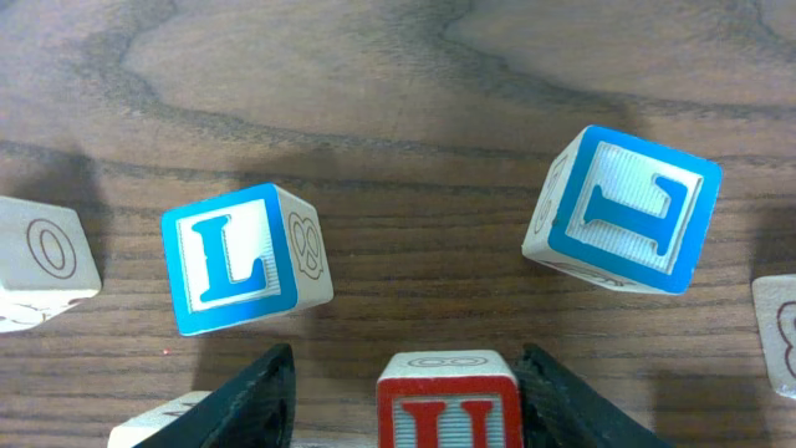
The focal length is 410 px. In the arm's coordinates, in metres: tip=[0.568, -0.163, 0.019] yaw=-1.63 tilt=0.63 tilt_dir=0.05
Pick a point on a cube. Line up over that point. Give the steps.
Cube: at (445, 391)
Where the gripper would land: (397, 367)
Error right in the picture: about 0.011 m
Error up in the picture: about -0.003 m
Picture right, in the arm's axes = (cos(yaw), sin(yaw)) = (cos(-1.63), sin(-1.63)) = (-0.059, -0.998)
Picture up, in the arm's axes = (-sin(yaw), cos(yaw)) = (0.998, -0.059)
Move = error right * picture right + error up * picture up = 0.011 * (-0.059, -0.998) + (-0.003) * (0.998, -0.059) = (-0.004, -0.011) m
Target = tip + move = (0.568, -0.163) + (-0.004, -0.011) = (0.564, -0.174) m
Distance to move = sqrt((-0.004)^2 + (-0.011)^2) = 0.012 m
Already lined up (within 0.02 m)? 0.012 < 0.02, so yes
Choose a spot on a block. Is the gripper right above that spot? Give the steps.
Block: at (246, 265)
Where the gripper would land: (397, 367)
Error right in the picture: about -0.033 m
Error up in the picture: about 0.023 m
Picture right, in the arm's axes = (cos(yaw), sin(yaw)) = (cos(-1.63), sin(-1.63)) = (-0.059, -0.998)
Picture up, in the arm's axes = (-sin(yaw), cos(yaw)) = (0.998, -0.059)
Move = error right * picture right + error up * picture up = -0.033 * (-0.059, -0.998) + 0.023 * (0.998, -0.059) = (0.025, 0.032) m
Target = tip + move = (0.568, -0.163) + (0.025, 0.032) = (0.593, -0.131) m
Distance to move = sqrt(0.025^2 + 0.032^2) = 0.041 m
Lined up (within 0.02 m)? 0.041 >= 0.02, so no
